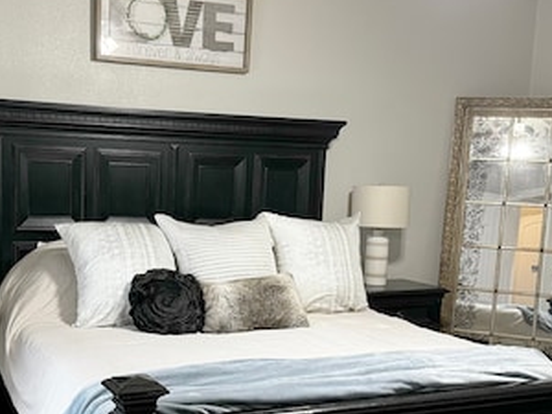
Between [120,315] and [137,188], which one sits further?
[137,188]

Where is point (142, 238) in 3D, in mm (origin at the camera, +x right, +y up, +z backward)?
(-615, -144, -3706)

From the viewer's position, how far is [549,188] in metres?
5.25

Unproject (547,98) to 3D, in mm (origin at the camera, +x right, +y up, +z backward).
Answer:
(1688, 670, -5344)

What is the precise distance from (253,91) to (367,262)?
1.22m

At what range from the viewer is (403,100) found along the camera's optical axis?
527cm

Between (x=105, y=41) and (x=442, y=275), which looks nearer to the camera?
(x=105, y=41)

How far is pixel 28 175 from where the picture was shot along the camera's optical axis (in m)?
4.00

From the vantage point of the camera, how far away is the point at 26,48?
4081 mm

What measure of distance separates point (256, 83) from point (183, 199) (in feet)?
2.75

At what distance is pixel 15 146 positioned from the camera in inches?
156

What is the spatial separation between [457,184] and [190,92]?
192cm

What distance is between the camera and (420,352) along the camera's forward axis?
10.3 ft

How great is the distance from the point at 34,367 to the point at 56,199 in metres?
1.23

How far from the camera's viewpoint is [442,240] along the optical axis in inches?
215

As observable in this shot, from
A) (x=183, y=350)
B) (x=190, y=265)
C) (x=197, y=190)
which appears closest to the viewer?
(x=183, y=350)

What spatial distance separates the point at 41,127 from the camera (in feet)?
13.1

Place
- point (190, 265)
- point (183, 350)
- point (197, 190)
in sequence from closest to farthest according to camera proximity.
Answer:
point (183, 350) → point (190, 265) → point (197, 190)

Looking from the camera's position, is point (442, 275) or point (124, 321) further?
point (442, 275)

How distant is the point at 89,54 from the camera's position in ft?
13.9

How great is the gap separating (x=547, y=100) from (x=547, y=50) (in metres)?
0.56

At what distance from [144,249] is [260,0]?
1.79 metres

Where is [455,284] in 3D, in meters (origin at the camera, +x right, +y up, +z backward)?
(1.15, -0.50, -5.36)
